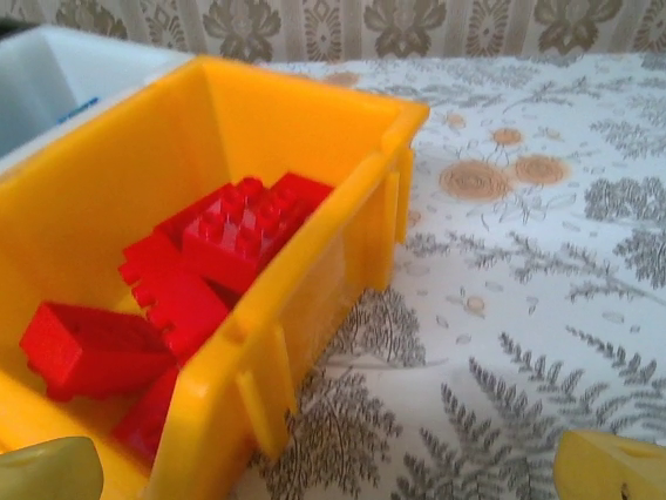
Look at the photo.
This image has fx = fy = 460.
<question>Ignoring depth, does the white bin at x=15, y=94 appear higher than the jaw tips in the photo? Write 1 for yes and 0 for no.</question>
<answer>1</answer>
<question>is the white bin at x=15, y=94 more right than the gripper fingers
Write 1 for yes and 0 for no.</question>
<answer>0</answer>
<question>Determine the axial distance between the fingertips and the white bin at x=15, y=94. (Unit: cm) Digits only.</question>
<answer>20.9</answer>
